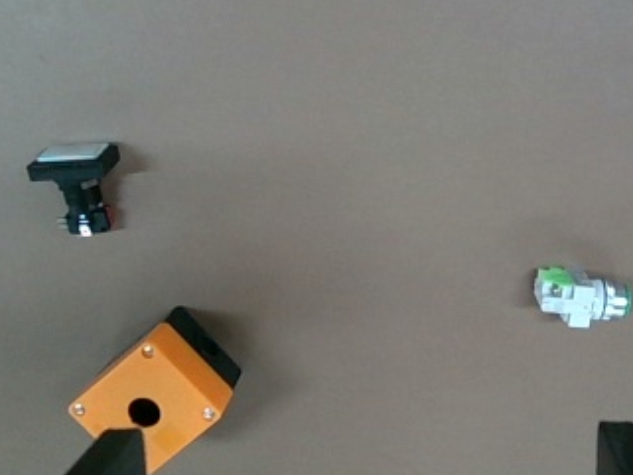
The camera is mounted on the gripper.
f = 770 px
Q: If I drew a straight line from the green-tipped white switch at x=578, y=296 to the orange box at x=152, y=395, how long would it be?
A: Roughly 0.289 m.
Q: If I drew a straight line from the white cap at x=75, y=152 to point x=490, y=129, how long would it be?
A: Roughly 0.279 m.
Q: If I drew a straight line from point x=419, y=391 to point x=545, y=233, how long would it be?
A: Roughly 0.153 m.
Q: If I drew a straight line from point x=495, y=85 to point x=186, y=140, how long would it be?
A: Roughly 0.217 m.
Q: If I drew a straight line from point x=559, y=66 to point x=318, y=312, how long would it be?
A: Roughly 0.246 m.
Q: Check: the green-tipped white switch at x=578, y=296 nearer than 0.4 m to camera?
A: nope
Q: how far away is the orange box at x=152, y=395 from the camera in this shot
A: 0.532 m, roughly.
